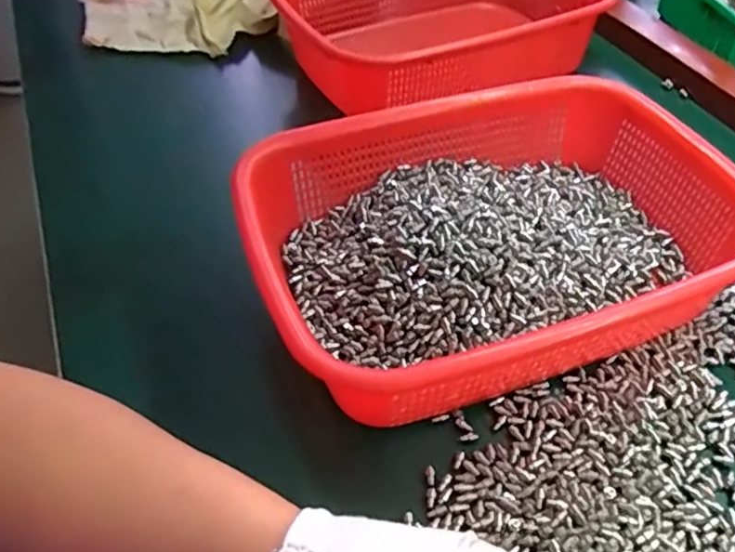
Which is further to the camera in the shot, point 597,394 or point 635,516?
point 597,394

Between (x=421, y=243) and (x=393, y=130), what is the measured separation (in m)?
0.10

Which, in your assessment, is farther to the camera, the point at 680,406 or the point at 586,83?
the point at 586,83

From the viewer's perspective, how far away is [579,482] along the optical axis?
0.29 m

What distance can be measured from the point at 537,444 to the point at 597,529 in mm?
54

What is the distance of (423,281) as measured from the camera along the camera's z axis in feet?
1.15

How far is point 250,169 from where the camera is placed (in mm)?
377

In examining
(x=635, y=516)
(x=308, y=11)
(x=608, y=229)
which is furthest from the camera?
(x=308, y=11)

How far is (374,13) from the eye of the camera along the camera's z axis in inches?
26.14

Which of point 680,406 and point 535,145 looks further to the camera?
point 535,145

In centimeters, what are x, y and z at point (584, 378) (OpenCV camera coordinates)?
(12.5, 5.9, 33.9)

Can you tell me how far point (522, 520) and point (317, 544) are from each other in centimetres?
11.9

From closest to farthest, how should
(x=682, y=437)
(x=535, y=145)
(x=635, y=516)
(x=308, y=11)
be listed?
(x=635, y=516) < (x=682, y=437) < (x=535, y=145) < (x=308, y=11)

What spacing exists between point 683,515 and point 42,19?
0.68 meters

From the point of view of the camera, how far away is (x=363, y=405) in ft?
0.94

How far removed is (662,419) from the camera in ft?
1.03

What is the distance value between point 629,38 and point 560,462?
17.64 inches

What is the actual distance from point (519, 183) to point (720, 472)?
0.739ft

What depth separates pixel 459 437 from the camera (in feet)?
1.05

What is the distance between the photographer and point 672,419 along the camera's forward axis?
0.32m

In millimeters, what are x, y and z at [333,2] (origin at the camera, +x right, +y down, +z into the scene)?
(-31, -270, 629)

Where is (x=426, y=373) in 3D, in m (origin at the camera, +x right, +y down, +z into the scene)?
(0.027, 0.043, 0.265)

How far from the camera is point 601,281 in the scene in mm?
372
